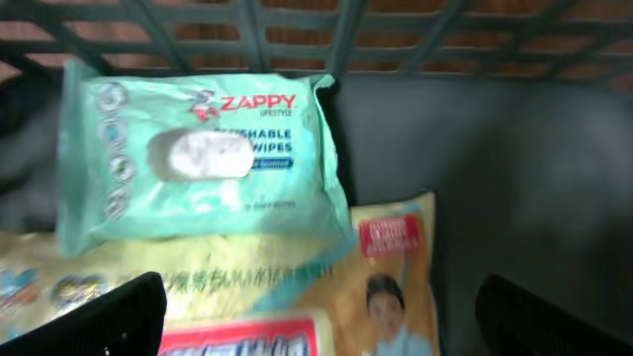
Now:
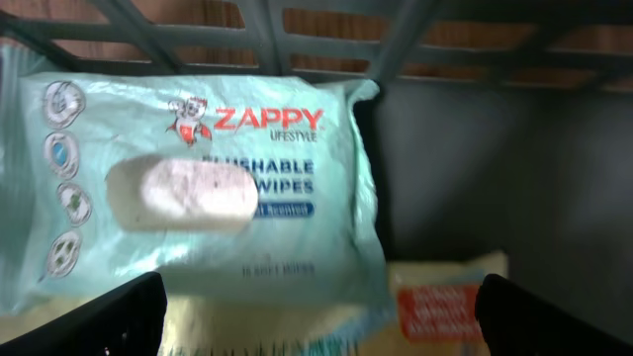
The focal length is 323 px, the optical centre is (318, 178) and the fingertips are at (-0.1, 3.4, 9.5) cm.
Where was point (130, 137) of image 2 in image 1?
[163, 118]
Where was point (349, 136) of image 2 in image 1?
[315, 112]
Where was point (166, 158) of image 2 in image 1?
[189, 131]
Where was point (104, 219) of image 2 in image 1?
[146, 175]
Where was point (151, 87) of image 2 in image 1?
[175, 84]
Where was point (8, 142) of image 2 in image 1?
[70, 128]
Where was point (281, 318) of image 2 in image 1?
[274, 249]
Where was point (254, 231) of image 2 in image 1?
[252, 179]
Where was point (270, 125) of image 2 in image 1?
[259, 106]
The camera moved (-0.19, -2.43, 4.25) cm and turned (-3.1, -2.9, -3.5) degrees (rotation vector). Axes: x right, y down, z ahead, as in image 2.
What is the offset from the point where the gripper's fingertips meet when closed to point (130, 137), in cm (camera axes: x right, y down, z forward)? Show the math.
Same point in image 1: (163, 118)
Lens distortion: small
With the camera's turn undone = (163, 118) rotated by (3.1, 2.9, 3.5) degrees = (185, 92)
Parallax in x = 185 - 130 = 55 px
Pixels from centre = 185 - 318 = -133 px
Depth = (focal length * move right - pixels from centre * move ahead) / parallax = (323 * (-0.19) - (-133) * 4.25) / 55 = (-61.37 - (-565.25)) / 55 = 503.88 / 55 = 9.2 cm
Right of the camera = (x - centre x) * depth / focal length = (130 - 318) * 9.2 / 323 = -5.4 cm
Down from the camera = (y - centre y) * depth / focal length = (137 - 178) * 9.2 / 323 = -1.2 cm
From the fingertips = (right, down, depth) - fingertips = (-5.4, -1.2, 9.2) - (-0.1, 3.4, 9.5) = (-5.3, -4.6, -0.3) cm
Would the fingertips close on that exact spot? no
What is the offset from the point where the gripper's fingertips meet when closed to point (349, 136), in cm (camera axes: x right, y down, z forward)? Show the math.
Same point in image 1: (315, 112)
Lens distortion: small
With the camera's turn undone = (315, 112) rotated by (3.1, 2.9, 3.5) degrees = (336, 94)
Parallax in y = 94 - 136 = -42 px
Pixels from centre = 94 - 178 = -84 px
Depth = (focal length * move down - pixels from centre * move ahead) / parallax = (323 * (-2.43) - (-84) * 4.25) / (-42) = (-784.89 - (-357)) / (-42) = -427.89 / (-42) = 10.2 cm
Right of the camera = (x - centre x) * depth / focal length = (349 - 318) * 10.2 / 323 = 1.0 cm
Down from the camera = (y - centre y) * depth / focal length = (136 - 178) * 10.2 / 323 = -1.3 cm
From the fingertips = (right, down, depth) - fingertips = (1.0, -1.3, 10.2) - (-0.1, 3.4, 9.5) = (1.1, -4.7, 0.7) cm
Would the fingertips close on that exact spot? no
